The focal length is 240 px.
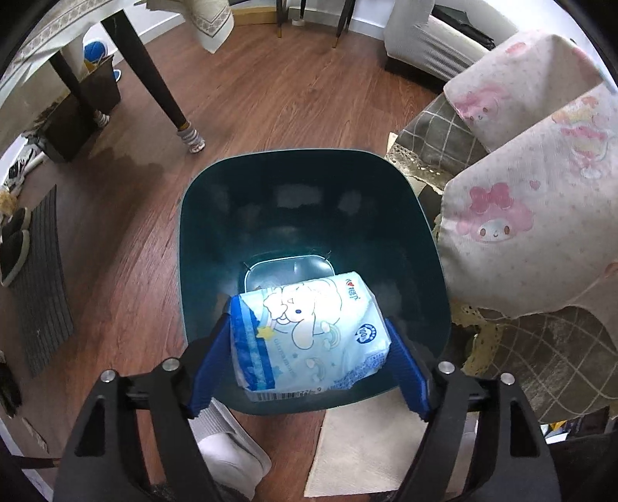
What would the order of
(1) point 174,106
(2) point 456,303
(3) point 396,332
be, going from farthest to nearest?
1. (1) point 174,106
2. (2) point 456,303
3. (3) point 396,332

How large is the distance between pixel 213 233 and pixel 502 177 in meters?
0.291

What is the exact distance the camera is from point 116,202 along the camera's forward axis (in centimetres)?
46.4

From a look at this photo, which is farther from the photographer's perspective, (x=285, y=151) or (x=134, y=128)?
(x=134, y=128)

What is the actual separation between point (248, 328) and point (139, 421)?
512 mm

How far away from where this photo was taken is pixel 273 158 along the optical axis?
21.3 cm

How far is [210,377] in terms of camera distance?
3.12 inches

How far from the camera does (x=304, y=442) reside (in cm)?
35.9

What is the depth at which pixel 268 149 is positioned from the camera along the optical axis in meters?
0.557

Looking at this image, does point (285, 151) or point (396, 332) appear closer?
point (396, 332)

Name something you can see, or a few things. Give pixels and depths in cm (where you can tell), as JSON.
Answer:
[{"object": "striped sock", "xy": [189, 137], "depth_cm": 47.9}, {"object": "pink cartoon blanket", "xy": [521, 216]}, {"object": "pale rug", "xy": [367, 455], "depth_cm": 34.9}, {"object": "dark teal trash bin", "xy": [181, 239], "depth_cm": 17.2}, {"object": "light blue tissue pack", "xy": [309, 332], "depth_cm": 10.4}]

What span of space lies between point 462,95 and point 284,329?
278mm

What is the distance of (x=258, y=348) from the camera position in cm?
10.1

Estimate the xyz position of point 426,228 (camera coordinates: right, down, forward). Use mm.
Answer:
(114, -27, 204)

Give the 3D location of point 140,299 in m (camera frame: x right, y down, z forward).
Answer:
(-0.352, 0.091, 0.407)

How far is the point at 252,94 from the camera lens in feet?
2.070

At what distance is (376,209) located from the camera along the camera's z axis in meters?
0.283

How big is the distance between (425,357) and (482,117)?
0.768 ft
